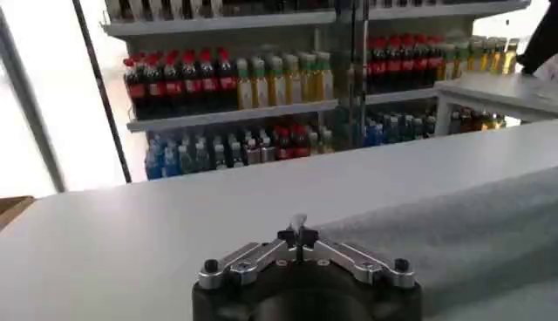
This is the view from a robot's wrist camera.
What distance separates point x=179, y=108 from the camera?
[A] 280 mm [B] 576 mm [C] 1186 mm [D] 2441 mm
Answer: C
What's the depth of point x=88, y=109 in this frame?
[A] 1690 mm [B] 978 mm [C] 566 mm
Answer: A
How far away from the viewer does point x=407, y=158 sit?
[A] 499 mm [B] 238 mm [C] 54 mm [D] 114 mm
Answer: A
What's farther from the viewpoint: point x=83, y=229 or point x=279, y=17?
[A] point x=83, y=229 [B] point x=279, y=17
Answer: B
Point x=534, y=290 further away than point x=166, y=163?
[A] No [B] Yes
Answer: A
